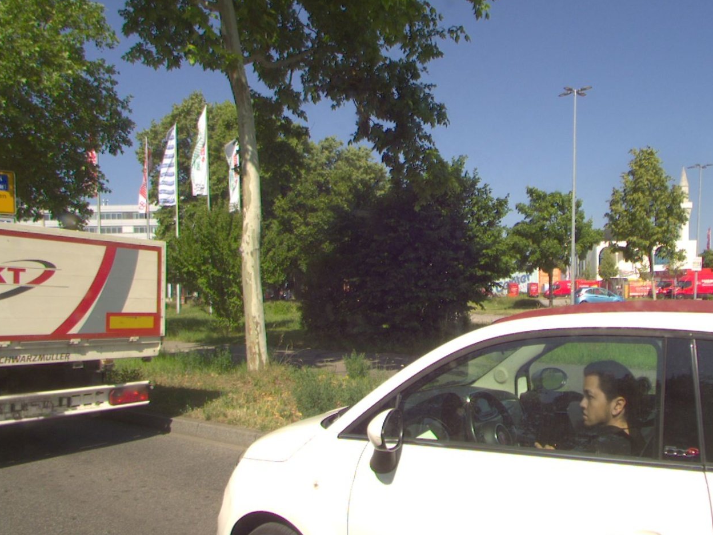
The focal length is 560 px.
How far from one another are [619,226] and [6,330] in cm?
1887

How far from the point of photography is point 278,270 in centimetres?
2258

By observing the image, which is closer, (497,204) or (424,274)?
(424,274)

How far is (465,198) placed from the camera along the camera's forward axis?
1607 cm

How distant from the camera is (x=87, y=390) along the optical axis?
6.88m

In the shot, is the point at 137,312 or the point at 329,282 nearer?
the point at 137,312

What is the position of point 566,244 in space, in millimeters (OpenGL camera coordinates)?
(14049, 1500, -36397)

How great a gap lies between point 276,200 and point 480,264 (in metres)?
5.91

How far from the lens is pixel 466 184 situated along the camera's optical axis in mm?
15894

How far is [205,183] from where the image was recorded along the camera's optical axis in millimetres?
34052

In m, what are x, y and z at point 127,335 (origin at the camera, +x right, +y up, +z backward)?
(-2.38, -0.70, -6.14)

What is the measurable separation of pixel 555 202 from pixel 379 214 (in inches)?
930

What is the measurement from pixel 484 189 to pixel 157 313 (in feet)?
38.8

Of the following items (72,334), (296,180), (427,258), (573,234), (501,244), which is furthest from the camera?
(573,234)

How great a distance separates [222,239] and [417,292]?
9472 mm

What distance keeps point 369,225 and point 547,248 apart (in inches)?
823

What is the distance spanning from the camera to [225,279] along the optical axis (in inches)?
850

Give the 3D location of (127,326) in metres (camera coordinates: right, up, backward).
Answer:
(-2.38, -0.60, -6.15)

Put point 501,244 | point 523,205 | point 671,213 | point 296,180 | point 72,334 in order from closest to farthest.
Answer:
point 72,334, point 296,180, point 501,244, point 671,213, point 523,205

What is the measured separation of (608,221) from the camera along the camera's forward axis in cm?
2057

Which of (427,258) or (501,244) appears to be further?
(501,244)

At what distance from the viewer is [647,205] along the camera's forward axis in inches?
732

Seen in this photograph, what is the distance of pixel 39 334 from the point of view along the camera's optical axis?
216 inches
